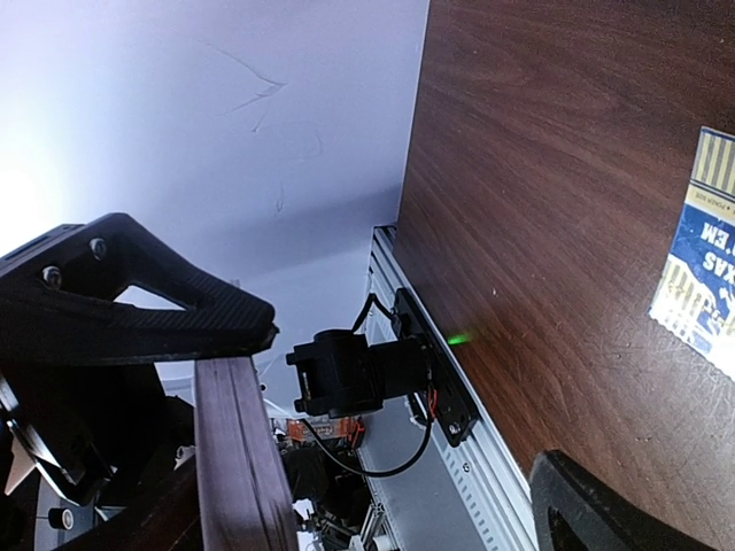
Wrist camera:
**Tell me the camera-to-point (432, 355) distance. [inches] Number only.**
16.1

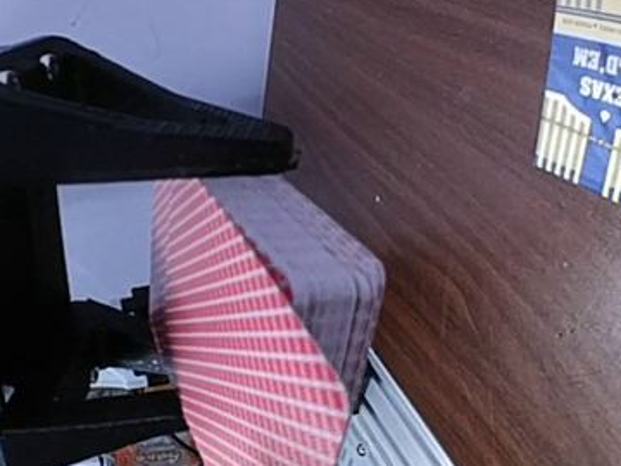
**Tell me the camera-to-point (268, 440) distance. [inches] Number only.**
3.7

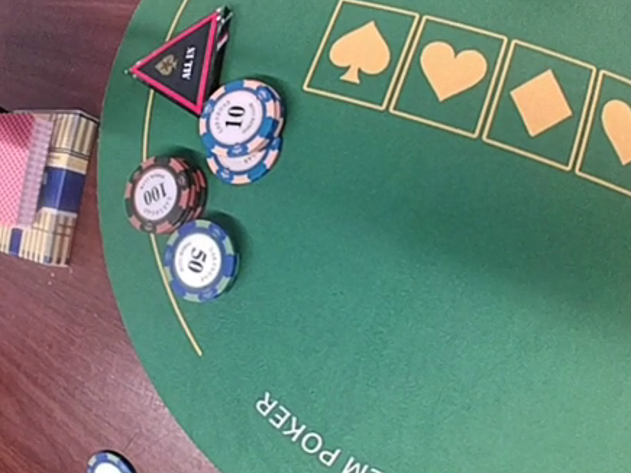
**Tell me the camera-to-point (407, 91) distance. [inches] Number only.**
8.8

